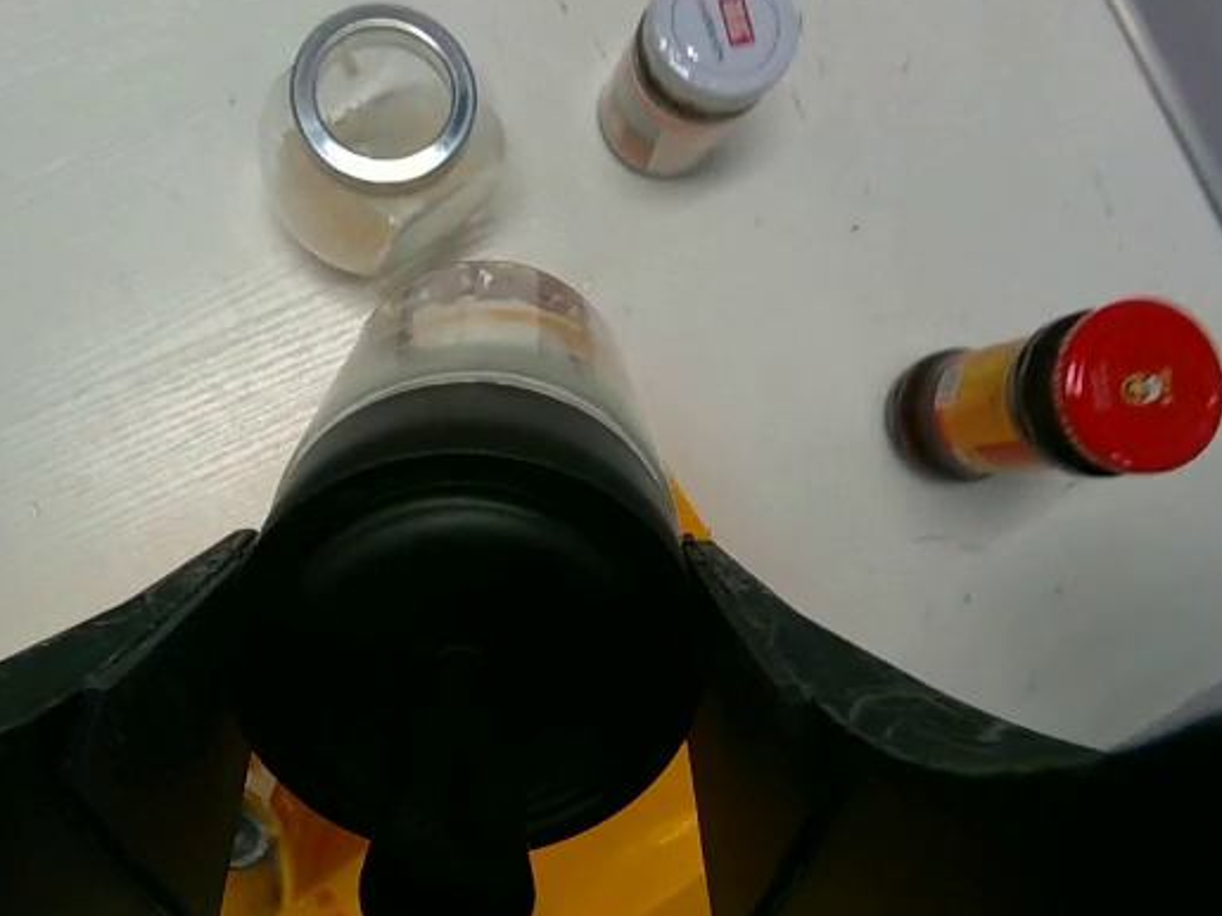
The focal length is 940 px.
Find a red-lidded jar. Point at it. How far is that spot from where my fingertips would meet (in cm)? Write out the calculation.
Where the fingertips would meet: at (475, 555), depth ≈ 14.9 cm
Red-lidded jar: at (1114, 387), depth ≈ 33.8 cm
Ahead = object depth - fingertip depth = 33.8 - 14.9 = 18.9 cm
Right of the fingertips ≈ 22.7 cm
Down from the fingertips ≈ -4.0 cm
Distance = √(ahead² + right² + down²) = √(18.9² + 22.7² + (-4.0)²) = 29.8 cm
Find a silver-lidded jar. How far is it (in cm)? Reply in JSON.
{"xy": [380, 145], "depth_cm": 34.3}
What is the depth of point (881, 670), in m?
0.09
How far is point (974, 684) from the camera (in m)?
0.47
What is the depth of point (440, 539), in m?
0.12
